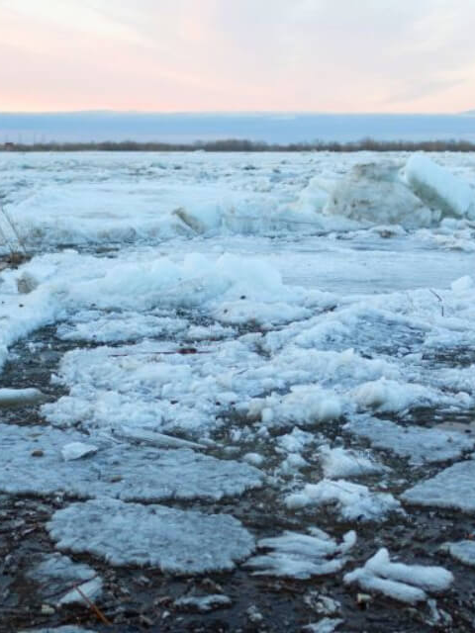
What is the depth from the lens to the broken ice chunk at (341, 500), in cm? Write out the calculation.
Opposite edges: (295, 489), (397, 511)
Actual span parallel to the image plane ≈ 31.7 cm
Span in pixels = √((397 − 295)² + (511 − 489)²) = 104 px
Focal length ≈ 870 px
Depth = focal length × actual span / span in pixels = 870 × 31.7 / 104 = 265.2 cm
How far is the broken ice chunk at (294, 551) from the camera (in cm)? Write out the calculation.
Opposite edges: (246, 561), (348, 560)
Actual span parallel to the image plane ≈ 26.9 cm
Span in pixels = √((348 − 246)² + (561 − 560)²) = 102 px
Depth = focal length × actual span / span in pixels = 870 × 26.9 / 102 = 229.4 cm
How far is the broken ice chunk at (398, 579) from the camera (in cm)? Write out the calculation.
Opposite edges: (343, 580), (454, 576)
Actual span parallel to the image plane ≈ 27.3 cm
Span in pixels = √((454 − 343)² + (580 − 576)²) = 111 px
Depth = focal length × actual span / span in pixels = 870 × 27.3 / 111 = 214.0 cm
